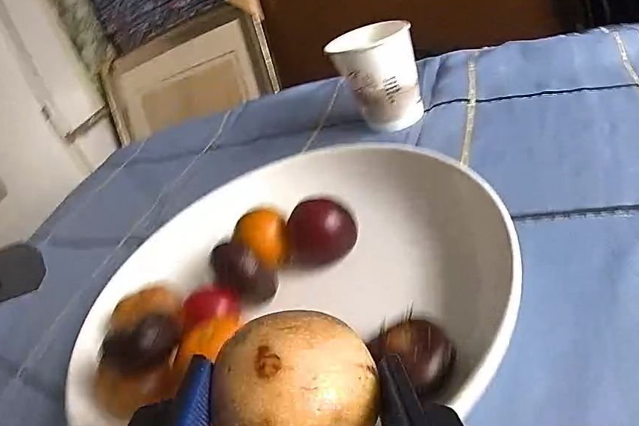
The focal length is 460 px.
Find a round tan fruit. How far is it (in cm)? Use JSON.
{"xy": [296, 376], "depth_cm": 10.4}
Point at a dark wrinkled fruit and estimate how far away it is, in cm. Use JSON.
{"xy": [238, 268], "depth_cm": 24.4}
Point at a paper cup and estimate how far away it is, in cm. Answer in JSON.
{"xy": [375, 57], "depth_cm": 33.9}
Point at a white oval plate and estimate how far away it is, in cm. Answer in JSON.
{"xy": [437, 242], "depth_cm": 24.6}
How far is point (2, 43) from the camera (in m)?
1.159
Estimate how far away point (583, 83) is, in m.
0.324
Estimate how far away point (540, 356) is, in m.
0.177
